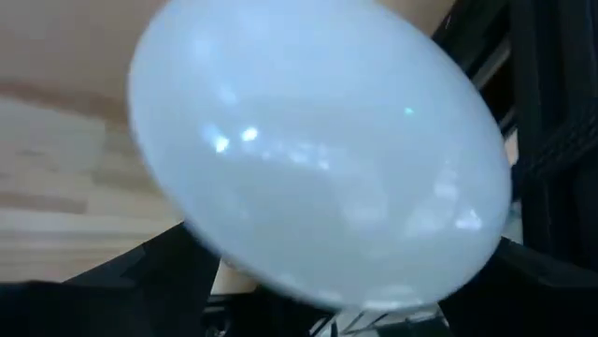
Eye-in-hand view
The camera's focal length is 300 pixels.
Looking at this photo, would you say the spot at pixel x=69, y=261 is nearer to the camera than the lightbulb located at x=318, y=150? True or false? false
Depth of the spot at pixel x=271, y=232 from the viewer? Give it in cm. 5.6
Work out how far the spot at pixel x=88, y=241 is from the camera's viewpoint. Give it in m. 0.144
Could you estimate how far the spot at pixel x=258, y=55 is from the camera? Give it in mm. 59
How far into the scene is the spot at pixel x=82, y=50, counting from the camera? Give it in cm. 9.6
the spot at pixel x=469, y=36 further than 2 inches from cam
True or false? true
